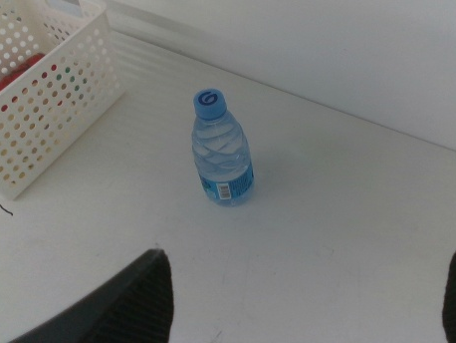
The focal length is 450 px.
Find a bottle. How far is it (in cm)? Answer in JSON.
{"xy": [220, 144], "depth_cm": 47.6}
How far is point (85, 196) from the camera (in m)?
0.592
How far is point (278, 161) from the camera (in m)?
0.628
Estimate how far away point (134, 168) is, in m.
0.622
